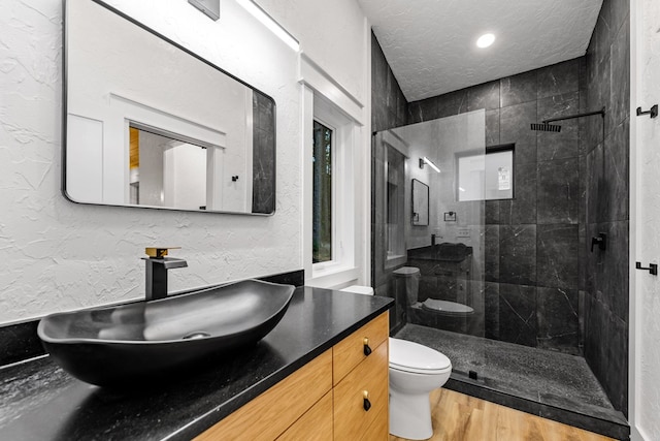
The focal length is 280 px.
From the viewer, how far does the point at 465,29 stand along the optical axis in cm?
234

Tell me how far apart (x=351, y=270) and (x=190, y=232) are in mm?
1307

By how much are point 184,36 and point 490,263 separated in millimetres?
3076

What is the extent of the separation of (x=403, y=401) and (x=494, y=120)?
2.78 meters

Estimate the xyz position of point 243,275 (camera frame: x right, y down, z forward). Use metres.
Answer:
(-0.38, 0.24, 1.25)

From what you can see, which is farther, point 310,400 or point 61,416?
point 310,400

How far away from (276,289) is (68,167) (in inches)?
26.2

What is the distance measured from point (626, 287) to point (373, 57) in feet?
7.92

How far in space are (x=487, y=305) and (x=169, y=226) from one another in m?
3.01

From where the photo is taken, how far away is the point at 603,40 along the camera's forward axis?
2051 mm

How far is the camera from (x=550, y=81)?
8.90ft

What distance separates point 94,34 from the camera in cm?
80

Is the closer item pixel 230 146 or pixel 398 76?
pixel 230 146

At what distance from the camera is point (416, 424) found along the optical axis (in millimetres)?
1602

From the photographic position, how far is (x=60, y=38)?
0.75m

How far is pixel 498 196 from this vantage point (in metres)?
2.89

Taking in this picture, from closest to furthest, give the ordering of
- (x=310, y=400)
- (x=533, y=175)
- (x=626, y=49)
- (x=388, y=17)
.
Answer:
(x=310, y=400), (x=626, y=49), (x=388, y=17), (x=533, y=175)

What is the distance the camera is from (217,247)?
1.14 meters

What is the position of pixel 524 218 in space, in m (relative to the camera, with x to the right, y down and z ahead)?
(1.90, -0.02, 2.75)

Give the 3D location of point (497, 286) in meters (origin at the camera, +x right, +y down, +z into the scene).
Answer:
(1.69, 0.67, 2.85)

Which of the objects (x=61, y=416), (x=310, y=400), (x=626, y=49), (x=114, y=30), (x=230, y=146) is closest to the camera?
(x=61, y=416)

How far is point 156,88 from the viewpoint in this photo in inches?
37.8

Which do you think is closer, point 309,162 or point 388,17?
point 309,162
